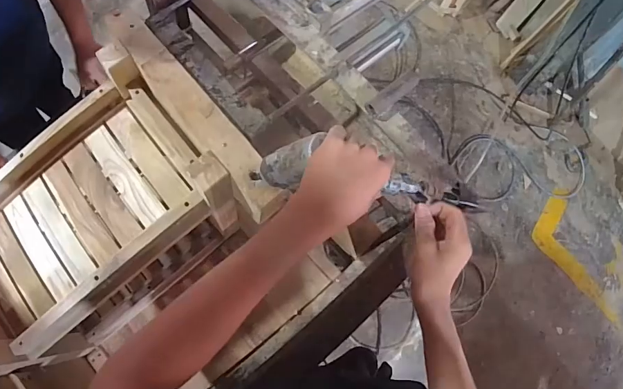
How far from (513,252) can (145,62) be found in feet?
5.496

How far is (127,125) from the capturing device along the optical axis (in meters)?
0.695

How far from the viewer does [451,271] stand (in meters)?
0.476

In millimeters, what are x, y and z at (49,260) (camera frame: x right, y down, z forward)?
(-438, 118, 615)

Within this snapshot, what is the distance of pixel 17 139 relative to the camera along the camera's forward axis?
919 mm

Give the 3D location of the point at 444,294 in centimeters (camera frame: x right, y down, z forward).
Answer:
(15.6, 11.8, 47.3)

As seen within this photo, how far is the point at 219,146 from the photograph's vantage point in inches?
23.14

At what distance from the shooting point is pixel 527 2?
5.632 ft

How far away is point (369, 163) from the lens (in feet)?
1.469

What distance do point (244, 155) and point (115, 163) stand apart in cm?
25.6

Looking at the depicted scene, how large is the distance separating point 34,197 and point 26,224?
52mm

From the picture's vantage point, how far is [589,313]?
5.459 feet

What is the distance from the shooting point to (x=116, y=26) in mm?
609

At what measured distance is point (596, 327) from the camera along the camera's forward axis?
5.405ft

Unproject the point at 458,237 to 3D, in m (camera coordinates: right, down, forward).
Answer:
(0.177, 0.053, 0.489)

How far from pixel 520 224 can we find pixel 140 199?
1.666 meters
